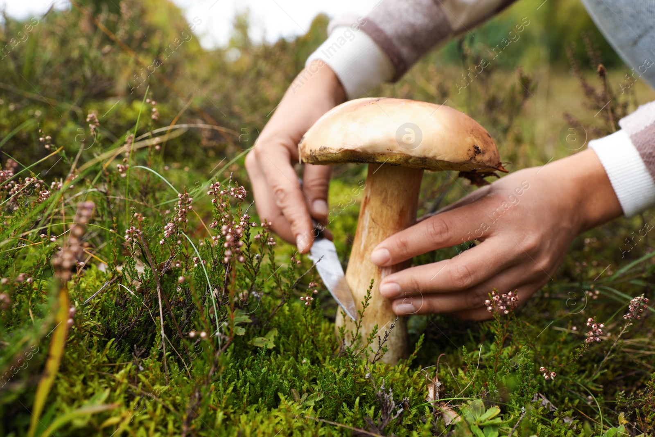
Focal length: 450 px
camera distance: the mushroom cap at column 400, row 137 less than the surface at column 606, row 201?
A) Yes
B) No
A
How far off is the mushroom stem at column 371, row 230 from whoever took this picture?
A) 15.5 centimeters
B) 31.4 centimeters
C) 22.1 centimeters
B
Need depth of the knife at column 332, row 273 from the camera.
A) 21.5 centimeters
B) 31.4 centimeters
B
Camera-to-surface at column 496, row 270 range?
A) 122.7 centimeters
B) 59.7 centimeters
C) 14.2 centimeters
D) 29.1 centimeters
D
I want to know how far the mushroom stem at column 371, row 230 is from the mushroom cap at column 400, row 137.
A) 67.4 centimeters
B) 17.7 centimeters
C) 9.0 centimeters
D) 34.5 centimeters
C
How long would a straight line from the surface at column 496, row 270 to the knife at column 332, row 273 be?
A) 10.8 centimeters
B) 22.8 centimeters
A
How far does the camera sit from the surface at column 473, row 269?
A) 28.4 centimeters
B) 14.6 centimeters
A
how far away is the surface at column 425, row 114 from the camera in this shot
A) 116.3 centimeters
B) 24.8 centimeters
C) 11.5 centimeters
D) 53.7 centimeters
B
